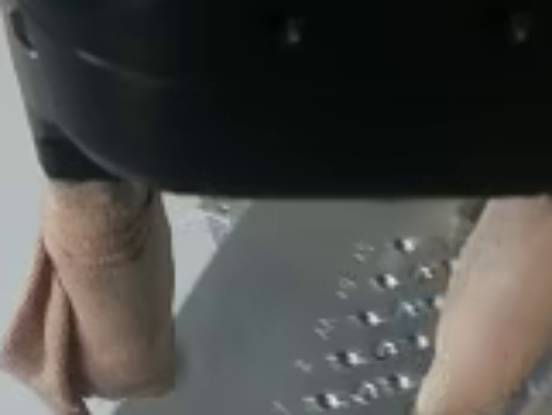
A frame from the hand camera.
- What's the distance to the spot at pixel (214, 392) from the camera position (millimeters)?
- about 351 millimeters
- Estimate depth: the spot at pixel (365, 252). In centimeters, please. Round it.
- about 40 centimeters
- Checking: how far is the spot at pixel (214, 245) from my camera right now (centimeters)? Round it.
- about 39 centimeters
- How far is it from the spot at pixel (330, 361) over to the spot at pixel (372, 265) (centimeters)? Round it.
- about 5 centimeters
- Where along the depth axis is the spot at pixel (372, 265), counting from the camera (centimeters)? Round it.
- about 40 centimeters
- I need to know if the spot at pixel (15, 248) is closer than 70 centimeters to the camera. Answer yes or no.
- yes
